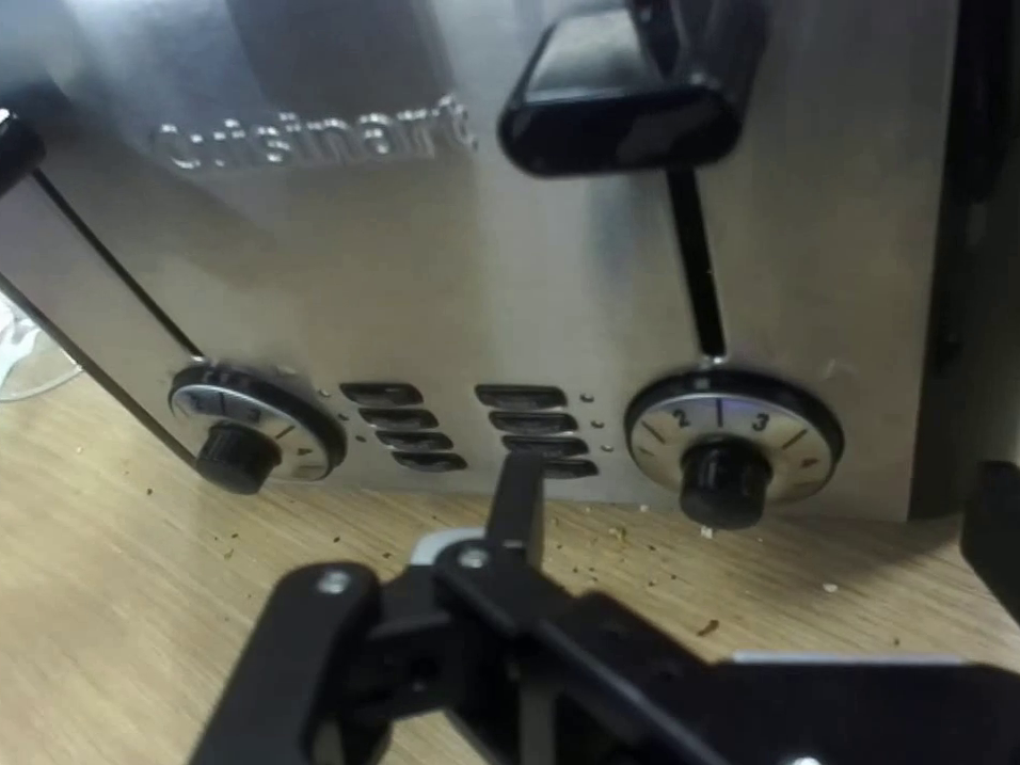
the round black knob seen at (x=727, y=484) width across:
1.9 cm
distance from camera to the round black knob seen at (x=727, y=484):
17.4 cm
